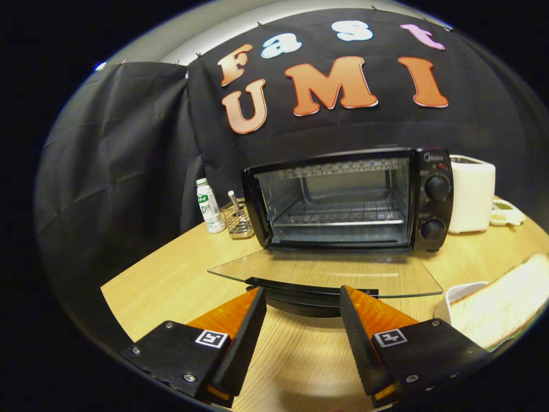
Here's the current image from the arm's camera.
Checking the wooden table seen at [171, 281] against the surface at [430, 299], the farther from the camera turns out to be the wooden table seen at [171, 281].
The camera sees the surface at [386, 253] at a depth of 22.8 cm.
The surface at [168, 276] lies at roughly 35.3 cm from the camera.
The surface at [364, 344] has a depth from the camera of 5.5 cm.
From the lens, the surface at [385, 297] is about 17.4 cm away.
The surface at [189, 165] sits 102.0 cm from the camera.
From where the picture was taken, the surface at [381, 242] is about 23.8 cm away.
